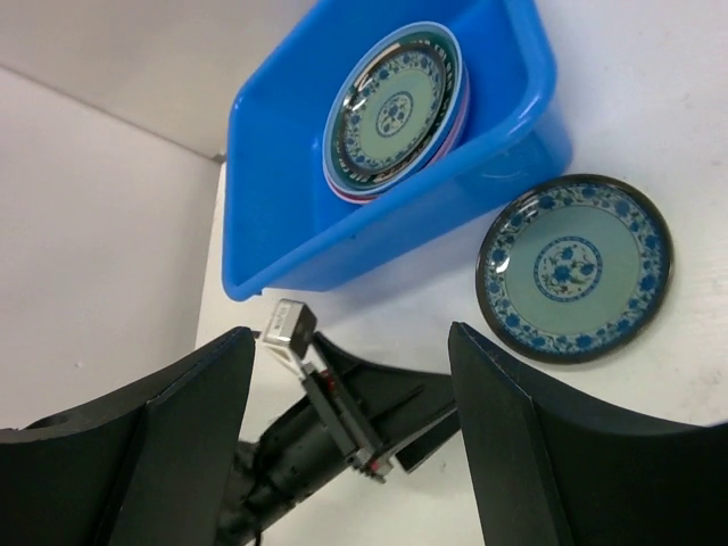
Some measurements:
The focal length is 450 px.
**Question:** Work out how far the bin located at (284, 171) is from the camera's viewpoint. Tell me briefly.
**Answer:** Depth: 0.609 metres.

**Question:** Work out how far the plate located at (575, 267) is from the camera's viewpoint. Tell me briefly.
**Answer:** Depth: 0.349 metres.

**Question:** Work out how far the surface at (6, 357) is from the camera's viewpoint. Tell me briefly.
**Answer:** Depth: 0.678 metres.

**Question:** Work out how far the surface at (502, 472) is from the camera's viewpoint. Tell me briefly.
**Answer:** Depth: 0.091 metres.

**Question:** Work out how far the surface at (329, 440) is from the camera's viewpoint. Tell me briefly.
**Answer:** Depth: 0.305 metres.

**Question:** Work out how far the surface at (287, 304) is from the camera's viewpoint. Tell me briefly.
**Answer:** Depth: 0.384 metres.

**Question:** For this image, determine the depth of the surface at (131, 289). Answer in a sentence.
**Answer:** The camera is 0.823 metres from the surface at (131, 289).

